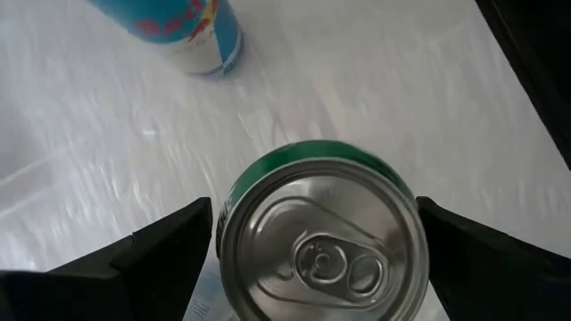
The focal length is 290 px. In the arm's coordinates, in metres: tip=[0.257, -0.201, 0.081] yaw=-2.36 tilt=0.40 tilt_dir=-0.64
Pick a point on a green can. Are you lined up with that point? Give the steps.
Green can: pixel (323, 236)
Spot straight below the gripper: (314, 213)
Gap right in the image: about 0.001 m
Gap up in the image: about -0.001 m
Image right, in the arm's axes = (cos(yaw), sin(yaw)) = (cos(-2.36), sin(-2.36)) = (-0.710, -0.704)
Image up, in the arm's axes = (-sin(yaw), cos(yaw)) = (0.704, -0.710)
Move = gap right * image right + gap up * image up = 0.001 * (-0.710, -0.704) + (-0.001) * (0.704, -0.710) = (-0.001, 0.000) m
Target = tip + move = (0.257, -0.201) + (-0.001, 0.000) = (0.256, -0.201) m
Length of the move = sqrt((-0.001)^2 + 0.000^2) = 0.001 m
Lined up (within 0.02 m)? 0.001 < 0.02, so yes
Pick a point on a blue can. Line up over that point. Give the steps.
Blue can: pixel (178, 31)
Spot straight below the gripper: (314, 213)
Gap right in the image: about -0.061 m
Gap up in the image: about 0.082 m
Image right, in the arm's axes = (cos(yaw), sin(yaw)) = (cos(-2.36), sin(-2.36)) = (-0.710, -0.704)
Image up, in the arm's axes = (-sin(yaw), cos(yaw)) = (0.704, -0.710)
Move = gap right * image right + gap up * image up = -0.061 * (-0.710, -0.704) + 0.082 * (0.704, -0.710) = (0.101, -0.015) m
Target = tip + move = (0.257, -0.201) + (0.101, -0.015) = (0.358, -0.216) m
Length of the move = sqrt(0.101^2 + (-0.015)^2) = 0.102 m
Already lined up (within 0.02 m)? 0.102 >= 0.02, so no
